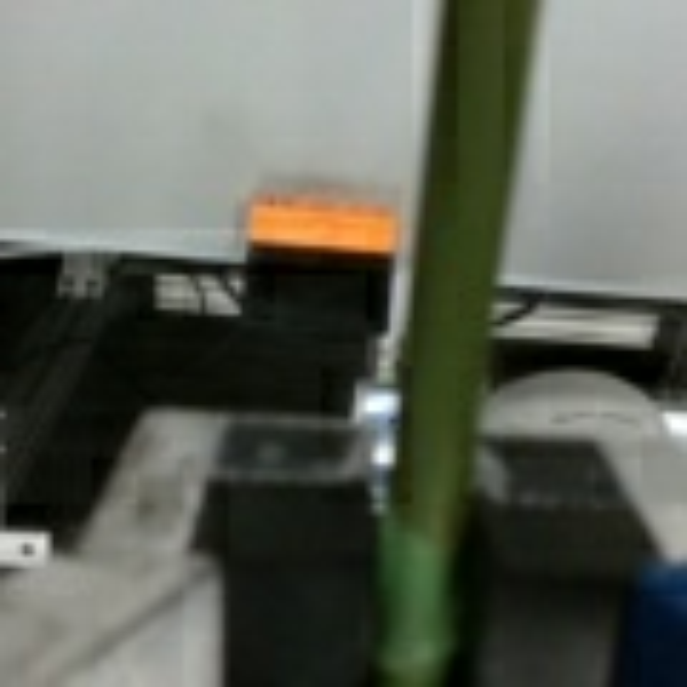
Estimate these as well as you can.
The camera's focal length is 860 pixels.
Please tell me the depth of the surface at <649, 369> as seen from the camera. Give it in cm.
129.7 cm.
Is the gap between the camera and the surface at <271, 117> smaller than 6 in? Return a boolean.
false
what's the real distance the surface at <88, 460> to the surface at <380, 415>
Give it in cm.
Somewhere around 106.6 cm.
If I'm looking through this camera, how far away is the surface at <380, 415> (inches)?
19.4 in or so.
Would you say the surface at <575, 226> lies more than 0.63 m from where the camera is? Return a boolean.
false
